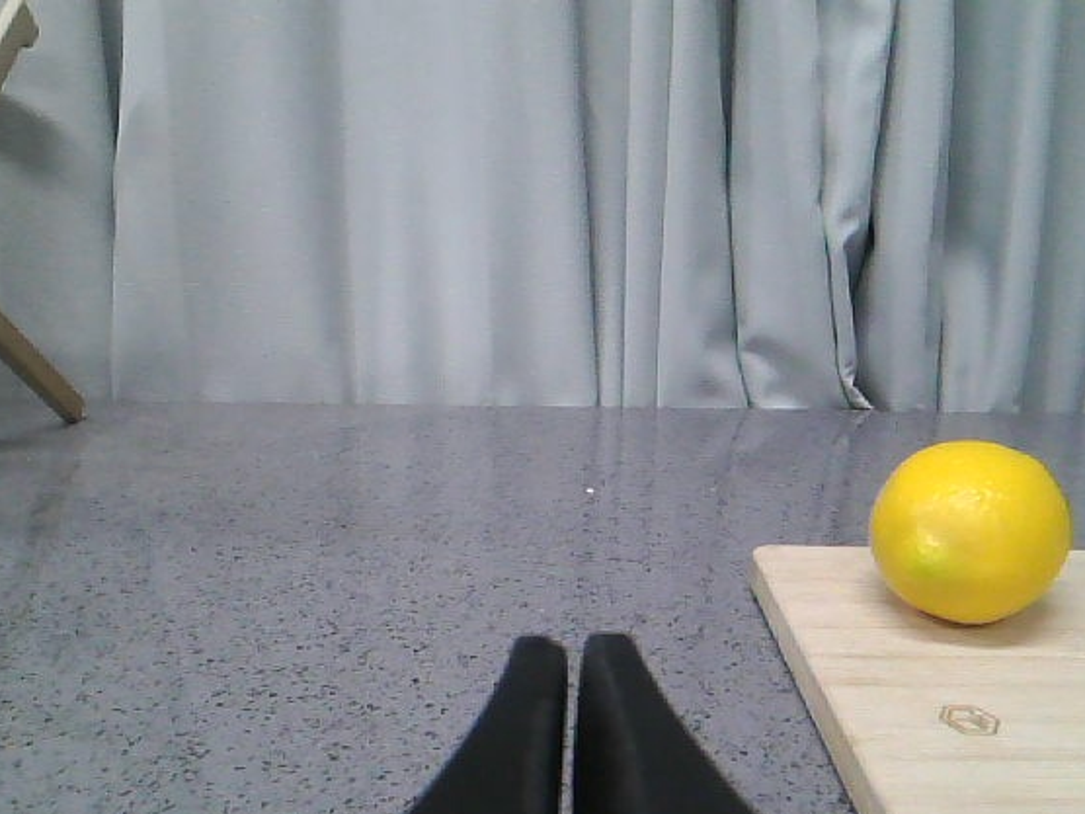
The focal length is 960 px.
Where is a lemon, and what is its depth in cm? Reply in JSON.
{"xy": [970, 531], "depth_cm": 33.0}
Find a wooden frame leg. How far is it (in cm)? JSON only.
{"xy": [8, 332], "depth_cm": 58.9}
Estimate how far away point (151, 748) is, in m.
0.305
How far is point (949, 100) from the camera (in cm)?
68.1
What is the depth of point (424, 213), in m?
0.714
